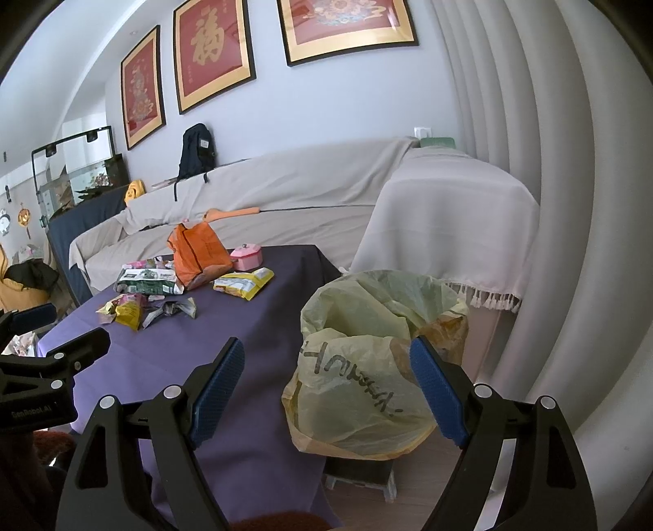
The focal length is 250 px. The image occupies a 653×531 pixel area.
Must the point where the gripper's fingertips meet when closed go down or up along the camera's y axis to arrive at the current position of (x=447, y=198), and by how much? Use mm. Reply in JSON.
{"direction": "up", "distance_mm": 165}

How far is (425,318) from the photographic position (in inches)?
13.54

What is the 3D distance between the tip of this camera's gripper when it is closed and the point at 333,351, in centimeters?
11.0

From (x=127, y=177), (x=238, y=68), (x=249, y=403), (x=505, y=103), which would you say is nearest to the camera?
(x=249, y=403)

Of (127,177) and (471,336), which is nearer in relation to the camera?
(471,336)

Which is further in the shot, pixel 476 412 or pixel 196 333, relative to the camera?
pixel 196 333

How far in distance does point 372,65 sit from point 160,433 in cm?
142.5

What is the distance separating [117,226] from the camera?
1.574m

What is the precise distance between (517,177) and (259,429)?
583mm

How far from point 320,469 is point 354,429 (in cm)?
11.5

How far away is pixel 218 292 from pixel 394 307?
0.976ft

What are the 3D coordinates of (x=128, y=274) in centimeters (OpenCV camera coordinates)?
(-41.9, 0.0, 41.1)

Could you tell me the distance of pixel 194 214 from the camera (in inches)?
54.91

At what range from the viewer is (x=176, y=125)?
141.3 centimetres

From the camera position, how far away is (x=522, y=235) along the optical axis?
1.145 feet

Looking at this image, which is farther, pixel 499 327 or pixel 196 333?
pixel 499 327

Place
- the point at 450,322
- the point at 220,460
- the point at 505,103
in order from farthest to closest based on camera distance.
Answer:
the point at 505,103
the point at 450,322
the point at 220,460

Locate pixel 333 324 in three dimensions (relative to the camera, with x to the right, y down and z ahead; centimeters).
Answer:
(0.8, 6.4, 32.2)

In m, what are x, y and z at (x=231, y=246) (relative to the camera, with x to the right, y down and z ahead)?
(-0.305, -0.089, 0.765)

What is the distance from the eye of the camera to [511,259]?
37.7 cm

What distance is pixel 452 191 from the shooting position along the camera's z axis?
37.2 cm

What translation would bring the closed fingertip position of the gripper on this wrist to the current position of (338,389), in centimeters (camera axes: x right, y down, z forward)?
(1.0, 7.2, 9.2)

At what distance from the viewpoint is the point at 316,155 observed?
1036 millimetres

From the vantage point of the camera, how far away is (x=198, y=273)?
427mm

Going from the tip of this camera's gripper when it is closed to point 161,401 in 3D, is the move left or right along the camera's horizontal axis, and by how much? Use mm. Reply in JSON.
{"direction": "left", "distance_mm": 57}

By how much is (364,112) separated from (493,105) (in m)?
0.810

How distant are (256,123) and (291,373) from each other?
4.728 feet
